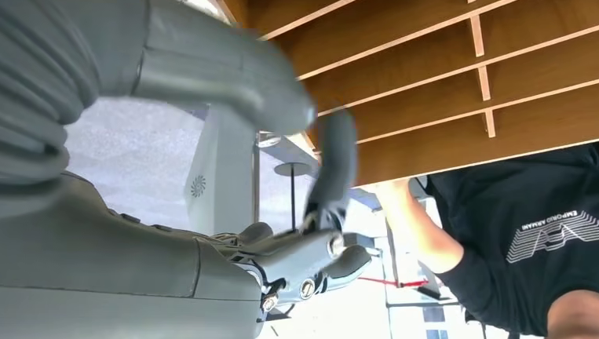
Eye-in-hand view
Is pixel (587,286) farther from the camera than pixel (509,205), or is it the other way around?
pixel (509,205)
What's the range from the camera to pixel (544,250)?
approximately 71.4cm
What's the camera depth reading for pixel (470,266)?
approximately 73.2cm
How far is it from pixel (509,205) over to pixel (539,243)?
approximately 9.7cm
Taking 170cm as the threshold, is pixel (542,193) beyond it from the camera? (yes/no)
no
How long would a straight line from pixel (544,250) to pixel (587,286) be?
approximately 9.1cm
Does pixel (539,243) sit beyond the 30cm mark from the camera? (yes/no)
yes
